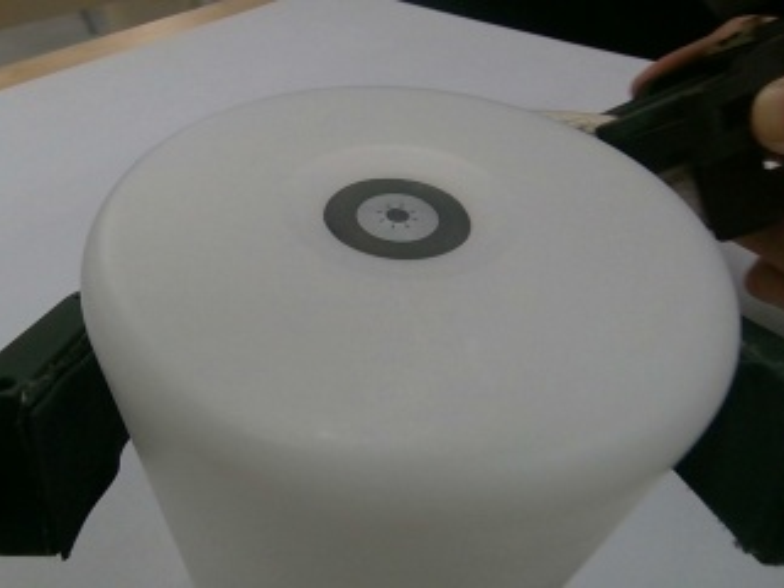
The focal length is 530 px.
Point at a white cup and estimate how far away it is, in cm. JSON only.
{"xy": [403, 368], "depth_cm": 5.0}
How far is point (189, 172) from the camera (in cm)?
7.0
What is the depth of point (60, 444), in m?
0.07
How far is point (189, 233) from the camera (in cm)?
6.2
